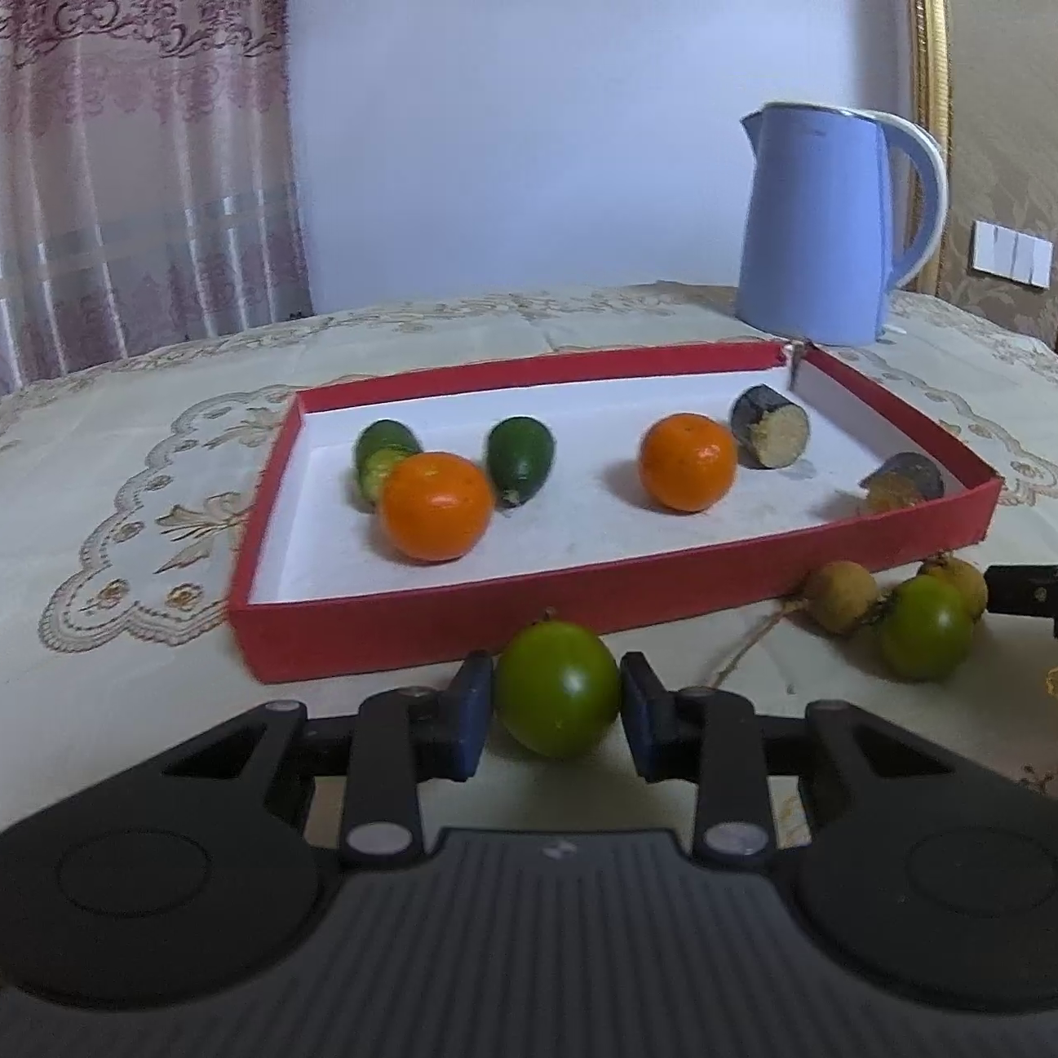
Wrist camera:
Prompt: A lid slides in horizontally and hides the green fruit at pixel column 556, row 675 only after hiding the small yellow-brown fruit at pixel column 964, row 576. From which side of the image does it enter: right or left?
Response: Right.

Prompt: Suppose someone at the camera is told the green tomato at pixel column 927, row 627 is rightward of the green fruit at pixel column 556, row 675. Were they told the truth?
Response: Yes.

